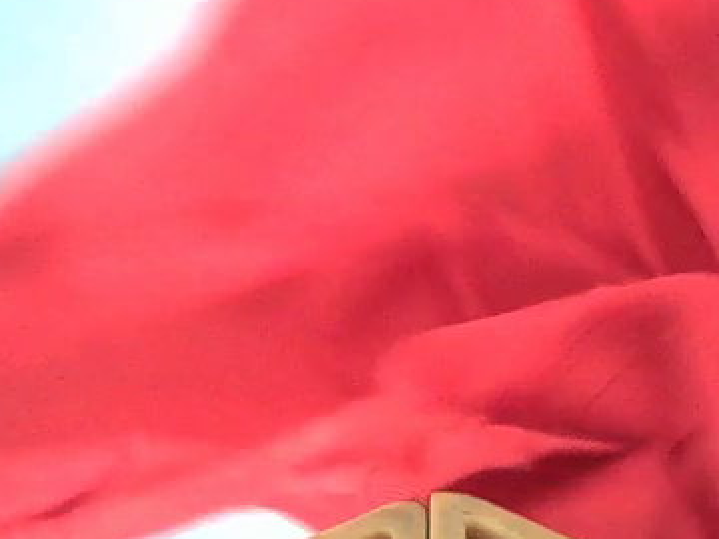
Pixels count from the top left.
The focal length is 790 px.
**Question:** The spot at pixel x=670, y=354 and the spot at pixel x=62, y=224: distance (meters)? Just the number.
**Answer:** 0.367

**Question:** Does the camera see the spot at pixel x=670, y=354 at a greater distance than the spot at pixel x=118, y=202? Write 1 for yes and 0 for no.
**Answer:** 0

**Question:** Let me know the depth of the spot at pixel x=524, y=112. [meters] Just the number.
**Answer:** 0.288

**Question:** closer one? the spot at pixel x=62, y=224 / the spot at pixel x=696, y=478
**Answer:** spot at pixel x=696, y=478

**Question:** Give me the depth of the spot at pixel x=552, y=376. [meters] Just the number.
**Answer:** 0.262

